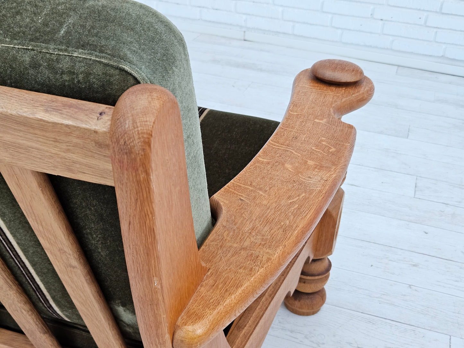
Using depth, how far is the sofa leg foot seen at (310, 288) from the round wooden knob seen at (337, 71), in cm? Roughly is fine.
46 cm.
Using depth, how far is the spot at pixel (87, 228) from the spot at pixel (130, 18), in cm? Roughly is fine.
25 cm.
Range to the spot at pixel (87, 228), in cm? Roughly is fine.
79 cm.
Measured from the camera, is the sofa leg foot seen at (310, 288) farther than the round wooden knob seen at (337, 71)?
Yes.
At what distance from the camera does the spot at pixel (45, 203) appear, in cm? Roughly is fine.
76 cm.
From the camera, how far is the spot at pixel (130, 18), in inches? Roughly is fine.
29 in.
